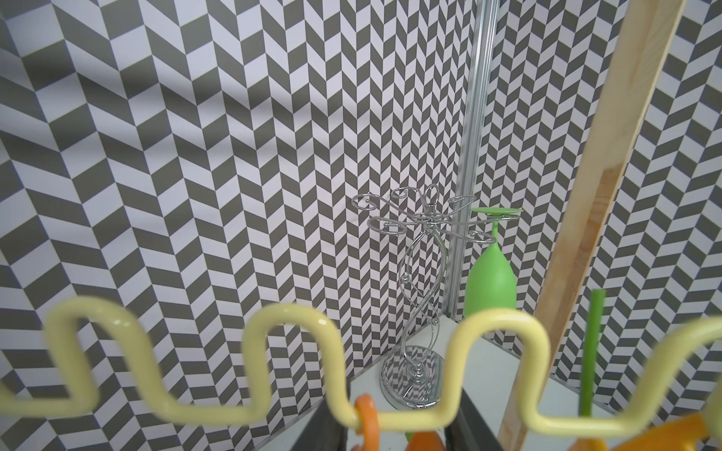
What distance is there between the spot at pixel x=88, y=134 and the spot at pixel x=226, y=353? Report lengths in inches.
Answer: Roughly 10.2in.
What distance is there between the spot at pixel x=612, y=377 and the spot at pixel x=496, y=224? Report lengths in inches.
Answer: Roughly 15.8in.
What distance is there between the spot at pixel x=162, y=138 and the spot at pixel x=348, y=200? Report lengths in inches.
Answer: Roughly 9.0in.
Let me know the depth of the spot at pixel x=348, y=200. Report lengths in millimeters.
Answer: Roughly 405mm.
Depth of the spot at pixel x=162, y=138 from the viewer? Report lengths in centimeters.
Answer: Roughly 23.9cm.
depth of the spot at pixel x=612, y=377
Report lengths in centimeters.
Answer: Roughly 49.0cm.
